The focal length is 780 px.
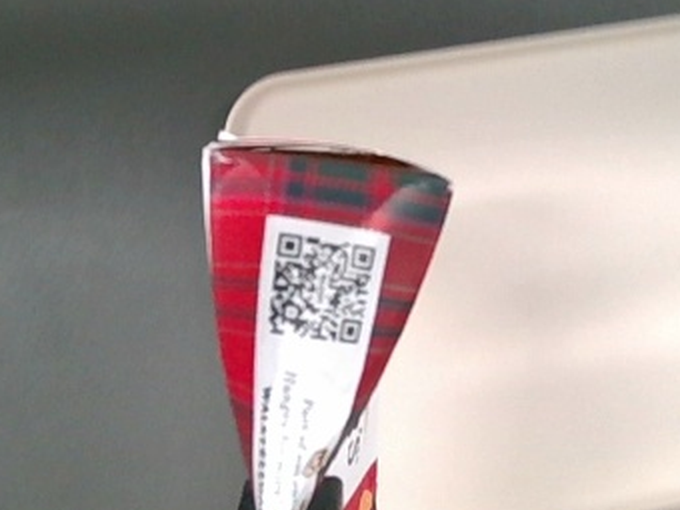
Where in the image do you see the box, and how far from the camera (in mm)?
[309, 323], 119 mm

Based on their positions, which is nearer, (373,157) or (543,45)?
(373,157)

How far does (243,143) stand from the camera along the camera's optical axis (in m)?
0.13

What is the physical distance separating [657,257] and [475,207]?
4.15 inches

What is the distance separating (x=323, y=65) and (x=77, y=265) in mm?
163

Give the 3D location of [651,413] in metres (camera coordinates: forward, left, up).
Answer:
(0.427, -0.172, -0.088)

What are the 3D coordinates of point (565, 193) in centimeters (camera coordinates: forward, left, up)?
(41.5, -12.1, 3.3)

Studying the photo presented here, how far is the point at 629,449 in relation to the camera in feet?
1.40

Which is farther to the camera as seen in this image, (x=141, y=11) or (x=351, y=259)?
(x=141, y=11)

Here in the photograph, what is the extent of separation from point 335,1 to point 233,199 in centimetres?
30.4

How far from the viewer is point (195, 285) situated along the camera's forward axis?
403 millimetres

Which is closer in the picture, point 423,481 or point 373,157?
point 373,157

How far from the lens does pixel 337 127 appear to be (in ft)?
1.32

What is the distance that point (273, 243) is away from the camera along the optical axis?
0.394 feet

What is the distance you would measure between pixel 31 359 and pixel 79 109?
130mm

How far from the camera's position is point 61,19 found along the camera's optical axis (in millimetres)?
389

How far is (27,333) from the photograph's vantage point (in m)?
0.40

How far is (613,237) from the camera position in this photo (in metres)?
0.42
